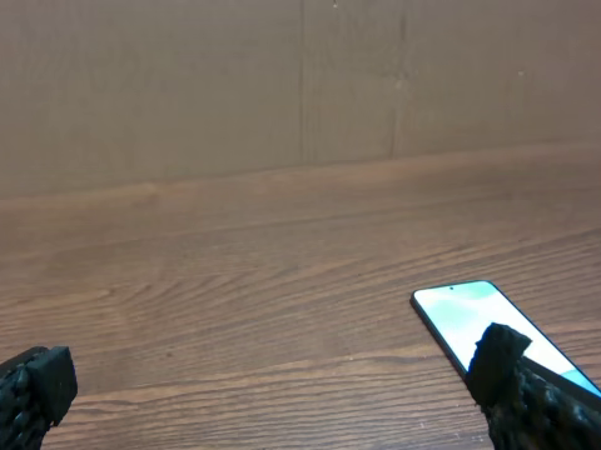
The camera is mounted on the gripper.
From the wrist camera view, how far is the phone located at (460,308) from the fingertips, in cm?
Roughly 29.5 cm.
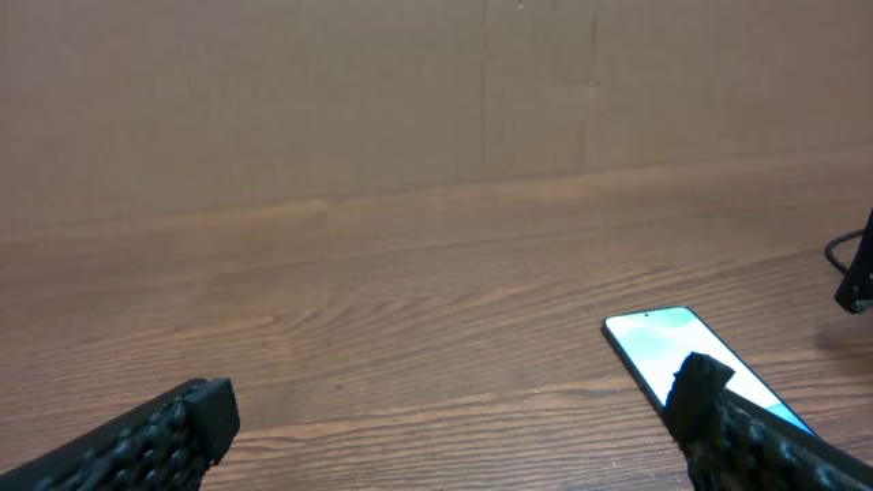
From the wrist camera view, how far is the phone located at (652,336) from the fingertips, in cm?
Roughly 29.4 cm.
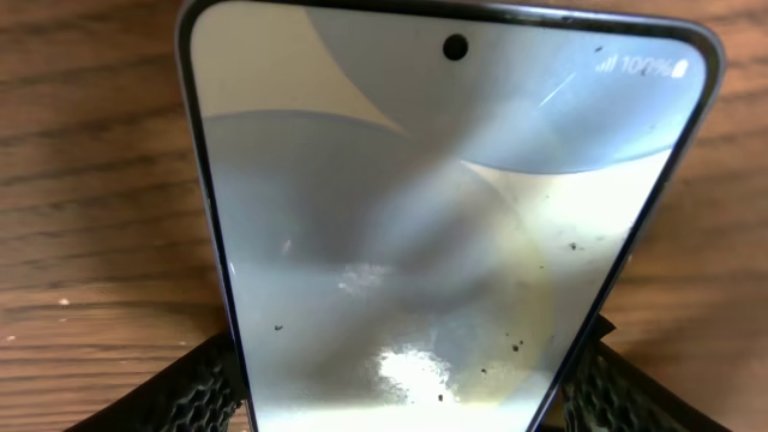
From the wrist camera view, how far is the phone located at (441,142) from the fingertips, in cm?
Roughly 5.6 cm.
